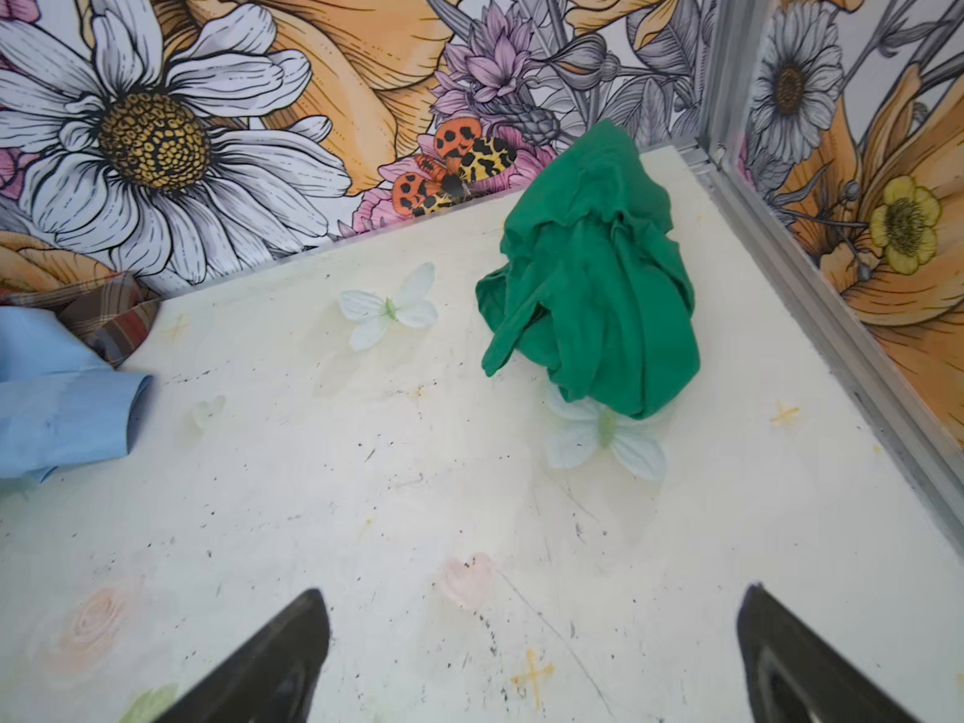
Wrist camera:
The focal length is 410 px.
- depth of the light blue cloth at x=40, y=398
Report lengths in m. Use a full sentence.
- Measured from the camera, the light blue cloth at x=40, y=398 is 0.364 m away.
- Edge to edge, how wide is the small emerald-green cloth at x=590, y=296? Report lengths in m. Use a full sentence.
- The physical width of the small emerald-green cloth at x=590, y=296 comes out to 0.172 m.
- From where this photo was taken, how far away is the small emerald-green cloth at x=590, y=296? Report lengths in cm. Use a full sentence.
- The small emerald-green cloth at x=590, y=296 is at a depth of 26.6 cm.
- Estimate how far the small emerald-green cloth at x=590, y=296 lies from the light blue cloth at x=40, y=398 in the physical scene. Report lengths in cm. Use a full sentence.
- The distance separating the light blue cloth at x=40, y=398 and the small emerald-green cloth at x=590, y=296 is roughly 48.6 cm.
